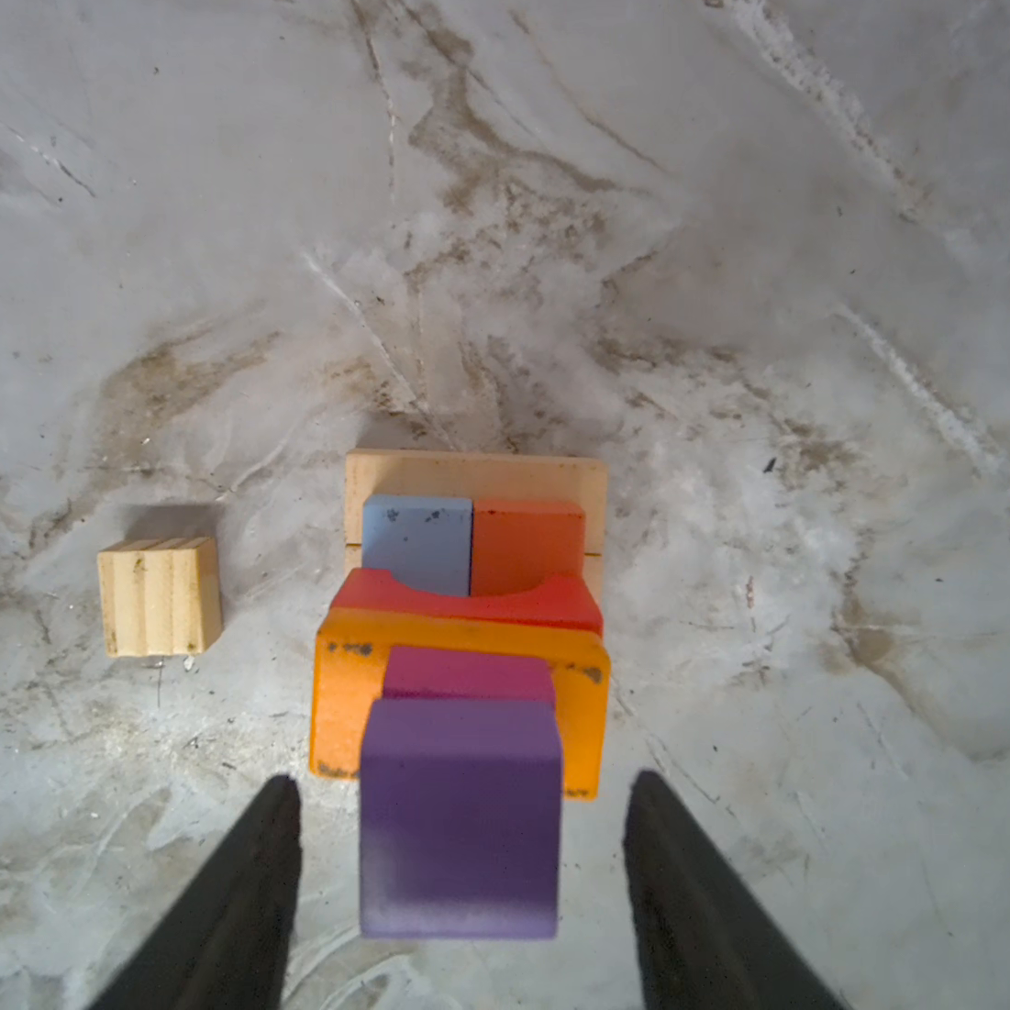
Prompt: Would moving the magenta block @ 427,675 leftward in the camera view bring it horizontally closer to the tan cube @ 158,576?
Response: Yes

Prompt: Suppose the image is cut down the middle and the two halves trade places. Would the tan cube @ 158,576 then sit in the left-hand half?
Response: No

